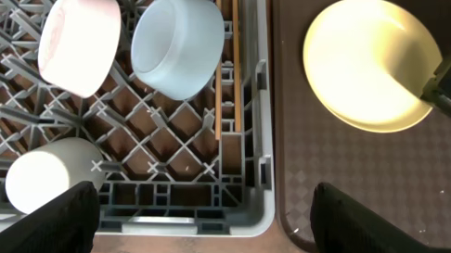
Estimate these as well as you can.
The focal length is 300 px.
[INFO] gap fingertips the small white bowl near column 80, row 38 (centimeters): 24
